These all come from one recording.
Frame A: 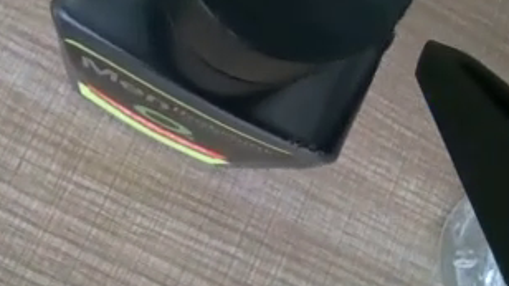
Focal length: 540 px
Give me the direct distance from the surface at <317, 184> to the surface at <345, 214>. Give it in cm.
1.5 centimetres

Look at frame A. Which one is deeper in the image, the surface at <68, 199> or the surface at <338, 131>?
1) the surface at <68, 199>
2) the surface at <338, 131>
1

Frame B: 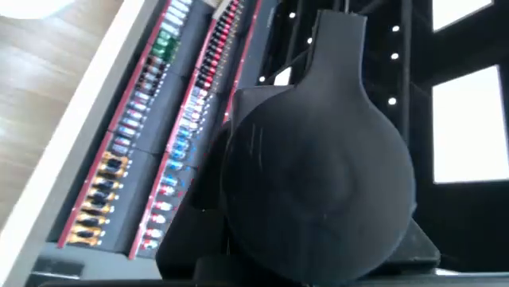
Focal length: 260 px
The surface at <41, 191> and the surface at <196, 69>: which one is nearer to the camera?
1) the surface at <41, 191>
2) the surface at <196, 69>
1

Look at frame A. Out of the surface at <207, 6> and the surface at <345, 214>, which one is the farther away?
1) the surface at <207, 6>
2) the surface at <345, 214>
2

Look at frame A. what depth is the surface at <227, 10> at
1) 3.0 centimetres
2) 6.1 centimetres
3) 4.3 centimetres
2

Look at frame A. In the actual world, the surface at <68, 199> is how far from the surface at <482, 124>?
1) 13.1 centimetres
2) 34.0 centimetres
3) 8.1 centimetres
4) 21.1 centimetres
1

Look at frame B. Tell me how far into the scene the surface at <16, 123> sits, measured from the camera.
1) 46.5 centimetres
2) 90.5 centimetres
1

